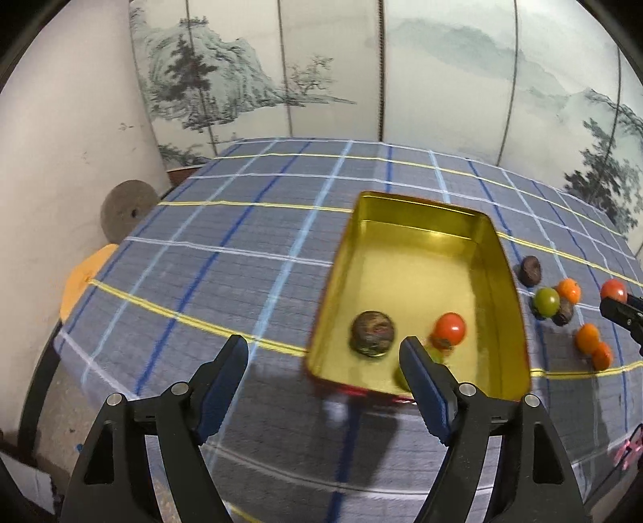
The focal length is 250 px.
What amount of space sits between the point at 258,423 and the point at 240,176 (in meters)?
0.447

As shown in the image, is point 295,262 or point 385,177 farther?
point 385,177

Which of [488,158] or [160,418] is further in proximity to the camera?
[488,158]

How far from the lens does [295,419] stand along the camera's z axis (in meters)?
0.170

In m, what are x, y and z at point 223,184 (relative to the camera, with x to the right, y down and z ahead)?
(-0.197, -0.176, 0.445)

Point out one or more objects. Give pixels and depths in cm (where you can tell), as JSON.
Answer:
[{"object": "gold-lined tin", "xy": [422, 207], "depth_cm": 28.5}, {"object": "painted folding screen", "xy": [321, 80], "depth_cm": 79.6}, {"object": "white wall", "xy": [60, 161]}, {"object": "green fruit", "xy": [546, 301]}, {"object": "red fruit", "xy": [449, 328], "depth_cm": 18.8}, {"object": "dark brown fruit", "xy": [371, 333], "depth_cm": 19.2}]

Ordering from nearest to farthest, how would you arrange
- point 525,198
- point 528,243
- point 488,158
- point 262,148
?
point 528,243, point 525,198, point 262,148, point 488,158

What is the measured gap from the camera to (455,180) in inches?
16.65

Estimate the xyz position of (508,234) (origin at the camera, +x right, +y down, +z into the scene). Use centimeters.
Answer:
(29.5, -6.0, 30.6)

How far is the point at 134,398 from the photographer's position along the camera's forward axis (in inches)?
6.72

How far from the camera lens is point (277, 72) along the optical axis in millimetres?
853

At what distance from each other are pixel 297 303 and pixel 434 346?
14.1 centimetres

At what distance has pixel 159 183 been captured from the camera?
1412 millimetres

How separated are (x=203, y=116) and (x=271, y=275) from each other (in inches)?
52.72

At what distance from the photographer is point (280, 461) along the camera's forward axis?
0.478ft

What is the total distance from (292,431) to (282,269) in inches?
6.87

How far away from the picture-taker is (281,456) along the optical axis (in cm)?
14.8

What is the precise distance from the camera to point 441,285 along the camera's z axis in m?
0.249
